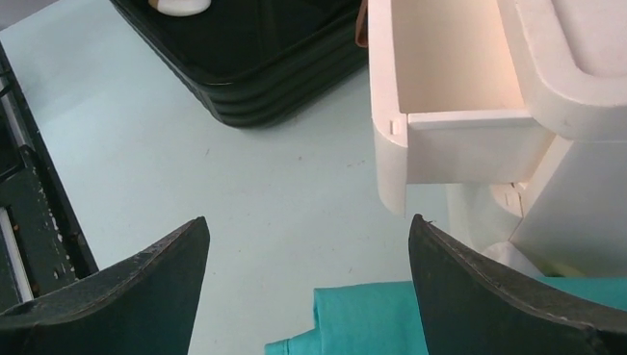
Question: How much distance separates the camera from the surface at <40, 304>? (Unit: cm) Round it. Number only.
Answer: 8

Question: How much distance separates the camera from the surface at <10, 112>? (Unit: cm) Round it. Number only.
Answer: 59

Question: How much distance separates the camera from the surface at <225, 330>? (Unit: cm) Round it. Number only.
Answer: 39

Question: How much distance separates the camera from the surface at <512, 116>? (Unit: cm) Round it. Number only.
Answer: 19

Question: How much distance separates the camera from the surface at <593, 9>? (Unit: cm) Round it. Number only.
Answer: 20

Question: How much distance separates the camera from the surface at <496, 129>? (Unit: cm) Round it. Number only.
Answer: 20

